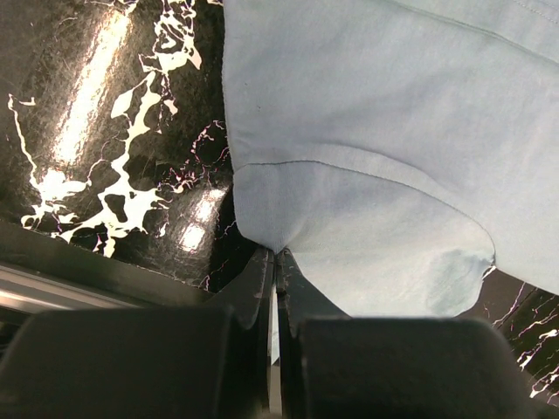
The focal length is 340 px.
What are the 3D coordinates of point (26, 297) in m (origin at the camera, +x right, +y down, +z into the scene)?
(-0.146, 0.049, 0.193)

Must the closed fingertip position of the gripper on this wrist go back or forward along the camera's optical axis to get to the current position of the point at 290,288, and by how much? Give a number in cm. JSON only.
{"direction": "back", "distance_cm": 5.3}

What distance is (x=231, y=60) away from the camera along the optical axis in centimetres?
16.6

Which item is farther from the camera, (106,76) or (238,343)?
(106,76)

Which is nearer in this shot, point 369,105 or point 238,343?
point 238,343

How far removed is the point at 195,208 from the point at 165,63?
0.08 meters

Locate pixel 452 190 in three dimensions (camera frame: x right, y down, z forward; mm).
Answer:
(113, -14, 223)

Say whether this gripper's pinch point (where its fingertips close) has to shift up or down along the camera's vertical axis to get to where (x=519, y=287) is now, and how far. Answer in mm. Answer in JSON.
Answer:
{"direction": "down", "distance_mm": 47}

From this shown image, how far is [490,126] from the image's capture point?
0.698 ft

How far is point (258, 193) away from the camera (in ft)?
0.61

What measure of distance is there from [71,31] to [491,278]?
1.083 feet

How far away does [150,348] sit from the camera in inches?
1.27

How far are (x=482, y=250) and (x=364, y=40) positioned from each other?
0.576ft

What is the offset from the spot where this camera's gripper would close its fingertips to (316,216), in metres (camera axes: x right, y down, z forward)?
(0.022, -0.017, 0.040)

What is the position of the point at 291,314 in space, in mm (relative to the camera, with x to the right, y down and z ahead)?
(2, 23, 77)

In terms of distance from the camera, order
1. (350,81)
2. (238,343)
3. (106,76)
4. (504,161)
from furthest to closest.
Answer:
(504,161)
(350,81)
(106,76)
(238,343)

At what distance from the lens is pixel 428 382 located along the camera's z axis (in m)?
0.03

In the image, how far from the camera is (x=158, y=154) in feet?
0.59

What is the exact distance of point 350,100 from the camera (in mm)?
186

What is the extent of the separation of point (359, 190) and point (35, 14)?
0.17 meters

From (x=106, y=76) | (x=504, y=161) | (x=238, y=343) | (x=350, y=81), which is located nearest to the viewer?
(x=238, y=343)

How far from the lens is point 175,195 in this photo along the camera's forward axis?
7.50 inches

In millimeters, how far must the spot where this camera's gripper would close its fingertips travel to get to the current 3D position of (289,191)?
48

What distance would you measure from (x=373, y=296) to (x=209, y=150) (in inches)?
5.72

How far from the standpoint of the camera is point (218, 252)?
21.2 centimetres

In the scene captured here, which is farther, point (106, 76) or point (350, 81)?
point (350, 81)

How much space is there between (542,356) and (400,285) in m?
0.25
